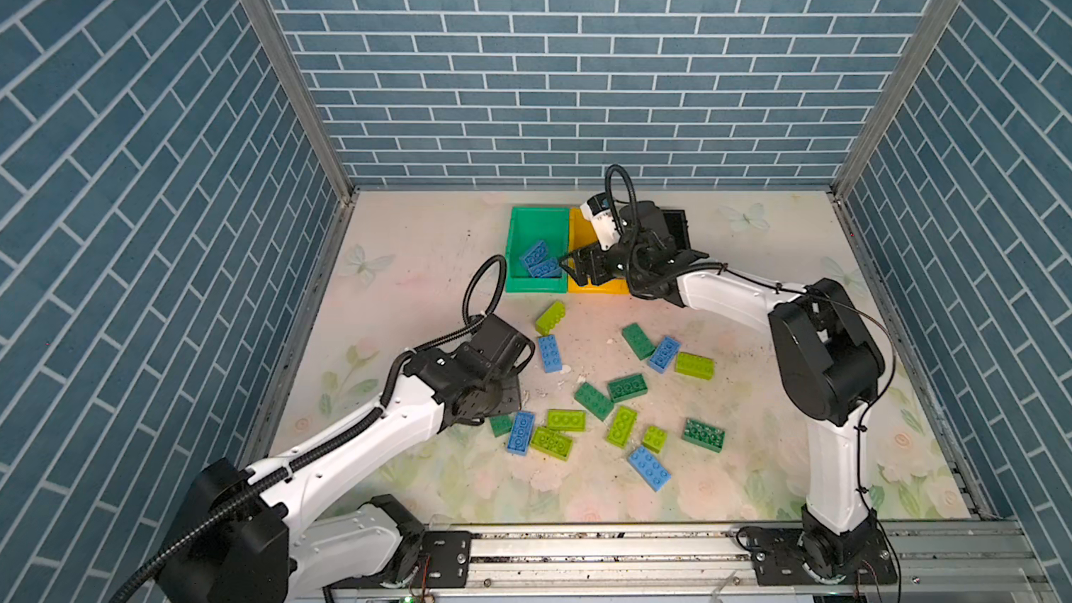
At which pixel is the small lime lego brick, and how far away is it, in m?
(655, 438), 0.853 m
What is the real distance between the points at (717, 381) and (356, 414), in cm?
63.8
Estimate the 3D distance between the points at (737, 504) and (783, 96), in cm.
77.8
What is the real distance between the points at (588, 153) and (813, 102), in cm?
49.0
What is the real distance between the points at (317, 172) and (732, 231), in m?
0.935
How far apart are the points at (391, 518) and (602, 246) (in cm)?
48.7
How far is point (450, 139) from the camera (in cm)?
116.2
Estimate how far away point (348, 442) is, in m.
0.478
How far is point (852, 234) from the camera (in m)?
1.220
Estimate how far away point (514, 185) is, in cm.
127.3
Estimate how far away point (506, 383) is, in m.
0.755
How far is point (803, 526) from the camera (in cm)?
69.8
